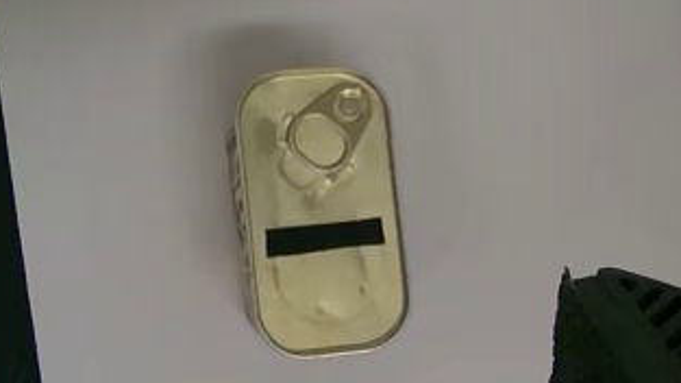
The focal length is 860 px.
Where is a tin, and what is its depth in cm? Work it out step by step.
Position in the image: (323, 212)
Edge pixels: (301, 68), (332, 354)
Apparent size = sqrt((332 - 301)**2 + (354 - 68)**2) = 288 px
Actual size ~ 10.1 cm
Distance = focal length * actual size / apparent size = 860 * 10.1 / 288 = 30.2 cm
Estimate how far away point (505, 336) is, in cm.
36.3
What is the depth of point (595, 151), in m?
0.375
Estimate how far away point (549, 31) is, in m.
0.373
